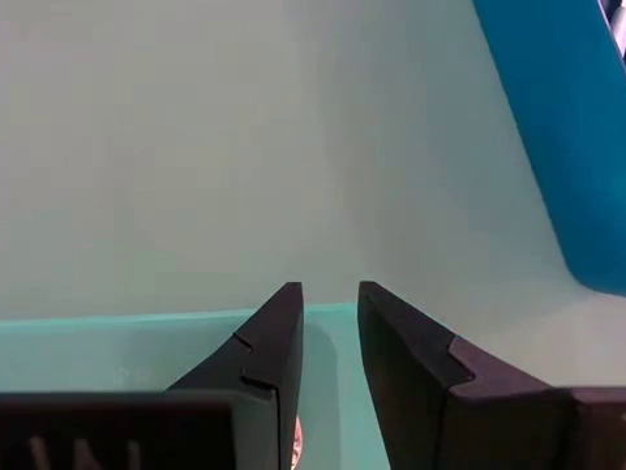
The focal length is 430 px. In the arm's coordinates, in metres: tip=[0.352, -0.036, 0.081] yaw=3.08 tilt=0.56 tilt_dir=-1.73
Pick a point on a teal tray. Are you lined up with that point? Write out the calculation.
Teal tray: pixel (114, 353)
Going straight down, the gripper lands at: (312, 310)
Error right in the picture ≈ -0.084 m
Error up in the picture ≈ -0.018 m
Picture right, in the arm's axes = (cos(yaw), sin(yaw)) = (cos(3.08), sin(3.08)) = (-0.998, 0.062)
Picture up, in the arm's axes = (-sin(yaw), cos(yaw)) = (-0.062, -0.998)
Move = error right · picture right + error up · picture up = -0.084 · (-0.998, 0.062) + (-0.018) · (-0.062, -0.998) = (0.085, 0.013) m
Goal = tip + move = (0.352, -0.036) + (0.085, 0.013) = (0.437, -0.023) m
Distance to move = √(0.085² + 0.013²) = 0.086 m
Lined up (within 0.02 m)? 0.086 ≥ 0.02, so no
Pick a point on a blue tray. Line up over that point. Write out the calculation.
Blue tray: pixel (597, 161)
Going straight down, the gripper lands at: (312, 310)
Error right in the picture ≈ 0.109 m
Error up in the picture ≈ 0.058 m
Picture right, in the arm's axes = (cos(yaw), sin(yaw)) = (cos(3.08), sin(3.08)) = (-0.998, 0.062)
Picture up, in the arm's axes = (-sin(yaw), cos(yaw)) = (-0.062, -0.998)
Move = error right · picture right + error up · picture up = 0.109 · (-0.998, 0.062) + 0.058 · (-0.062, -0.998) = (-0.112, -0.051) m
Goal = tip + move = (0.352, -0.036) + (-0.112, -0.051) = (0.240, -0.087) m
Distance to move = √((-0.112)² + (-0.051)²) = 0.123 m
Lined up before the move (within 0.02 m)? 0.123 ≥ 0.02, so no
